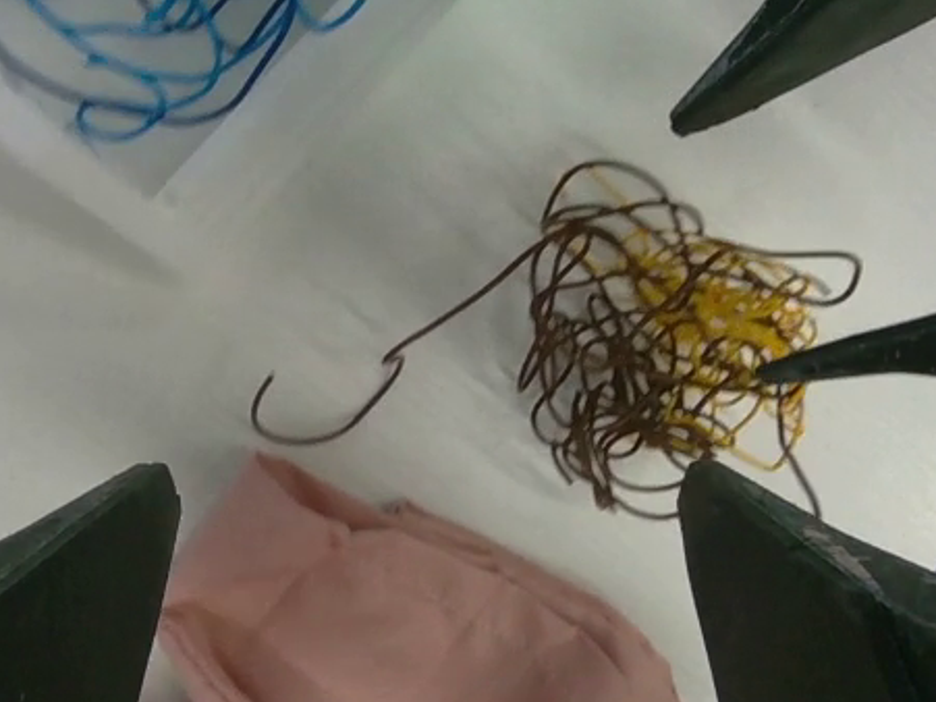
forward gap from the fingertips along the approach axis to the pink cloth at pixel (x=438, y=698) (centimeters): 2
